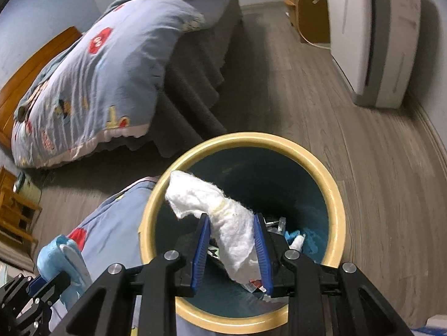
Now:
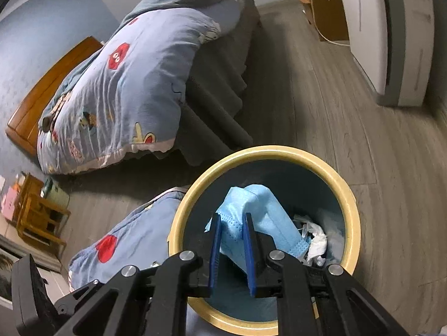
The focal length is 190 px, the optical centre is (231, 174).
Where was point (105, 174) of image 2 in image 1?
[77, 168]
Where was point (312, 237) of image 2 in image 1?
[288, 231]
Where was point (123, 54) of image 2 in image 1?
[105, 38]
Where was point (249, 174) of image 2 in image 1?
[225, 162]
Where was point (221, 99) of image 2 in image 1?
[198, 90]
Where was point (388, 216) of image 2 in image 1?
[365, 211]
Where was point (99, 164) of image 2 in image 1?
[70, 156]
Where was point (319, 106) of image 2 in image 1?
[296, 104]
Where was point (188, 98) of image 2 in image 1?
[165, 84]
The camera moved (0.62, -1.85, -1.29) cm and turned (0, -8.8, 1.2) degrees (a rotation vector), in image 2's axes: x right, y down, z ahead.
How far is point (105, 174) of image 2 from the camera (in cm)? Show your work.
Match in image 1: (77, 168)
Lens distortion: too large to triangulate
Depth ~ 102.6 cm
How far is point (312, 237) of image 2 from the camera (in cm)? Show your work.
Match in image 1: (288, 231)
Lens distortion: too large to triangulate
Depth ~ 35.9 cm
